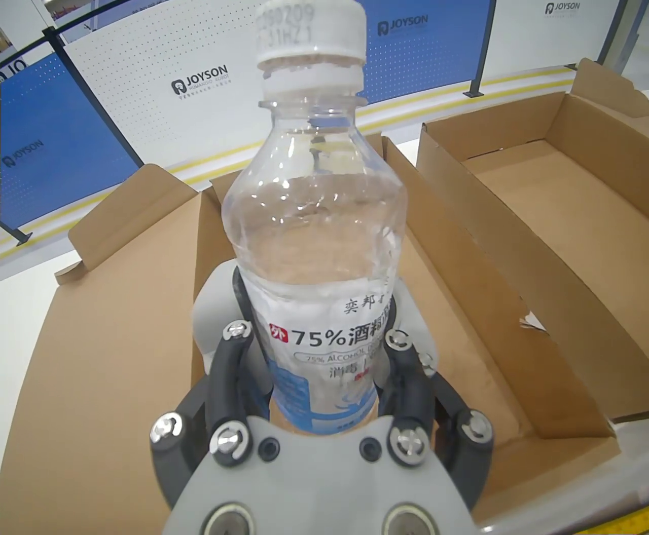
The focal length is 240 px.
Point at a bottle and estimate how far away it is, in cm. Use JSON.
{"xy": [314, 216], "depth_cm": 6.9}
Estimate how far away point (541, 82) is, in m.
1.94
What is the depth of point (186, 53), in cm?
150.0
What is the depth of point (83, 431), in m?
0.17
